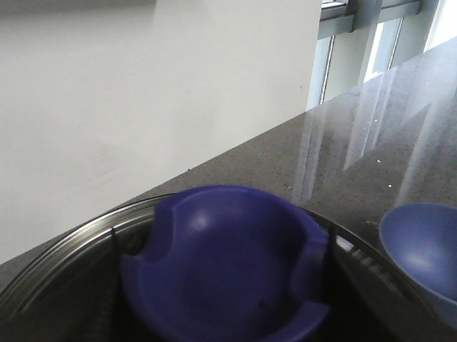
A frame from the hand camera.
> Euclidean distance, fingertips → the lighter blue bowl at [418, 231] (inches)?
14.1in
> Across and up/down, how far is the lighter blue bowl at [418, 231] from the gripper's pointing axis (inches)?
right 8.5in; down 5.8in
